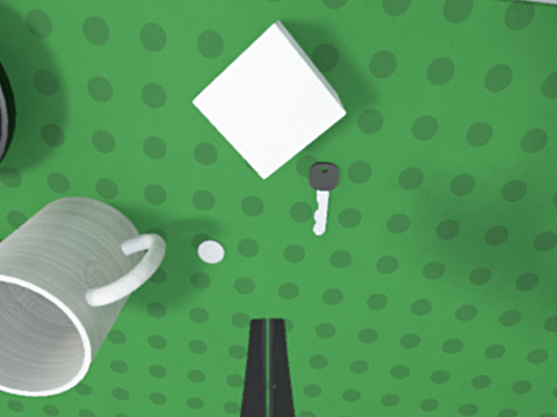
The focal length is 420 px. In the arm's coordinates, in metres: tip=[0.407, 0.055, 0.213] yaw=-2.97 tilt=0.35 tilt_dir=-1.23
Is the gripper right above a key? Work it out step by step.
Key: at (323, 189)
Where the gripper would land: (282, 152)
Error right in the picture ≈ 0.027 m
Error up in the picture ≈ -0.024 m
Picture right, in the arm's axes = (cos(yaw), sin(yaw)) = (cos(-2.97), sin(-2.97)) = (-0.985, -0.171)
Picture up, in the arm's axes = (-sin(yaw), cos(yaw)) = (0.171, -0.985)
Move = error right * picture right + error up * picture up = 0.027 * (-0.985, -0.171) + (-0.024) * (0.171, -0.985) = (-0.031, 0.019) m
New position = tip + move = (0.407, 0.055) + (-0.031, 0.019) = (0.376, 0.074) m
Distance to move = sqrt((-0.031)^2 + 0.019^2) = 0.036 m
Lined up (within 0.02 m)? 0.036 >= 0.02, so no
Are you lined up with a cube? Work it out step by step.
Cube: at (270, 101)
Where the gripper would land: (282, 152)
Error right in the picture ≈ -0.005 m
Error up in the picture ≈ 0.043 m
Picture right, in the arm's axes = (cos(yaw), sin(yaw)) = (cos(-2.97), sin(-2.97)) = (-0.985, -0.171)
Picture up, in the arm's axes = (-sin(yaw), cos(yaw)) = (0.171, -0.985)
Move = error right * picture right + error up * picture up = -0.005 * (-0.985, -0.171) + 0.043 * (0.171, -0.985) = (0.012, -0.041) m
New position = tip + move = (0.407, 0.055) + (0.012, -0.041) = (0.419, 0.014) m
Distance to move = sqrt(0.012^2 + (-0.041)^2) = 0.043 m
Lined up (within 0.02 m)? 0.043 >= 0.02, so no
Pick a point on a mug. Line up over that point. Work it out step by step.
Mug: at (28, 324)
Where the gripper would land: (282, 152)
Error right in the picture ≈ -0.169 m
Error up in the picture ≈ -0.109 m
Picture right, in the arm's axes = (cos(yaw), sin(yaw)) = (cos(-2.97), sin(-2.97)) = (-0.985, -0.171)
Picture up, in the arm's axes = (-sin(yaw), cos(yaw)) = (0.171, -0.985)
Move = error right * picture right + error up * picture up = -0.169 * (-0.985, -0.171) + (-0.109) * (0.171, -0.985) = (0.148, 0.136) m
New position = tip + move = (0.407, 0.055) + (0.148, 0.136) = (0.555, 0.191) m
Distance to move = sqrt(0.148^2 + 0.136^2) = 0.201 m
Lined up before moving (within 0.02 m)? 0.201 >= 0.02, so no
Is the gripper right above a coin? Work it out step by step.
Coin: at (211, 251)
Where the gripper would land: (282, 152)
Error right in the picture ≈ -0.051 m
Error up in the picture ≈ -0.075 m
Picture right, in the arm's axes = (cos(yaw), sin(yaw)) = (cos(-2.97), sin(-2.97)) = (-0.985, -0.171)
Picture up, in the arm's axes = (-sin(yaw), cos(yaw)) = (0.171, -0.985)
Move = error right * picture right + error up * picture up = -0.051 * (-0.985, -0.171) + (-0.075) * (0.171, -0.985) = (0.037, 0.083) m
New position = tip + move = (0.407, 0.055) + (0.037, 0.083) = (0.444, 0.138) m
Distance to move = sqrt(0.037^2 + 0.083^2) = 0.091 m
Lined up (within 0.02 m)? 0.091 >= 0.02, so no
